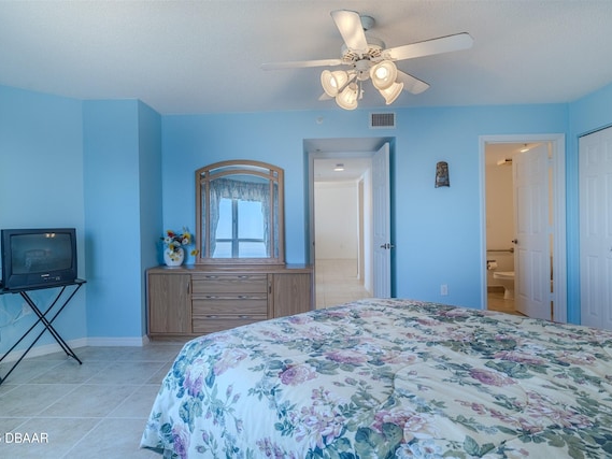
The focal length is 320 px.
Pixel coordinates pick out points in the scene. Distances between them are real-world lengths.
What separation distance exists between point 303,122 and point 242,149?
75 centimetres

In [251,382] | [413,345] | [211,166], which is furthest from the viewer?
[211,166]

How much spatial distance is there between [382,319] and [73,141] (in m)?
3.34

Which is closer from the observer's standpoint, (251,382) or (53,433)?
(251,382)

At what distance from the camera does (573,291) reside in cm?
339

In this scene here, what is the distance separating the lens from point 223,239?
3.65 m

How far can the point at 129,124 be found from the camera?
3.18 meters

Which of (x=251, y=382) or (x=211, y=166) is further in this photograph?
(x=211, y=166)

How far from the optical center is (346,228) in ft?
32.4

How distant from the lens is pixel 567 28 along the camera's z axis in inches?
82.0

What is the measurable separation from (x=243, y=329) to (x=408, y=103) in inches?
116

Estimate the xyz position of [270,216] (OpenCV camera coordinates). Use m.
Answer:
(-0.40, -0.15, 3.64)

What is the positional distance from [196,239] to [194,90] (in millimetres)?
1542

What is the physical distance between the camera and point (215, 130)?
11.8 feet

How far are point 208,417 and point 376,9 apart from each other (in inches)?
85.5

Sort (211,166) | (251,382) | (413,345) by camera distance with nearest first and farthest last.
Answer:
(251,382)
(413,345)
(211,166)

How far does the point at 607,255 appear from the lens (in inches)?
119

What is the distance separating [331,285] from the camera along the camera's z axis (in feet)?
20.2

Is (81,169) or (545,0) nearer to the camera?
(545,0)

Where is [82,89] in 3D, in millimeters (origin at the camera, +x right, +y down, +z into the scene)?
(-2041, -1276, 2942)

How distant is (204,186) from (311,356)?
2.88 m

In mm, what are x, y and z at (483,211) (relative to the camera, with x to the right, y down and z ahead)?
(1903, -196, 3466)

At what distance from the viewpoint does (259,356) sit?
1.15 metres
